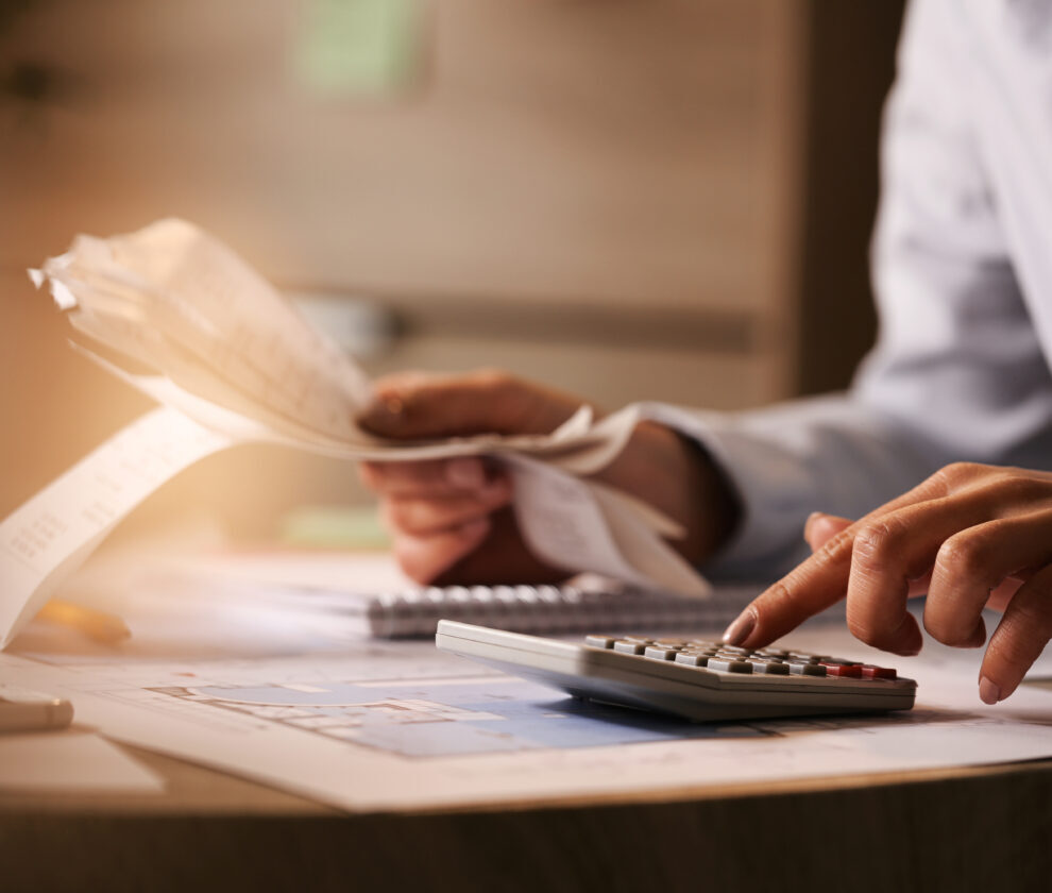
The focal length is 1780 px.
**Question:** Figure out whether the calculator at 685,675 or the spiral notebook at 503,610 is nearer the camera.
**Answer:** the calculator

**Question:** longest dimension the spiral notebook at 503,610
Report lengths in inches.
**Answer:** 8.0in

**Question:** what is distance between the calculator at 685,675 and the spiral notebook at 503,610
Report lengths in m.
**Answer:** 0.213m

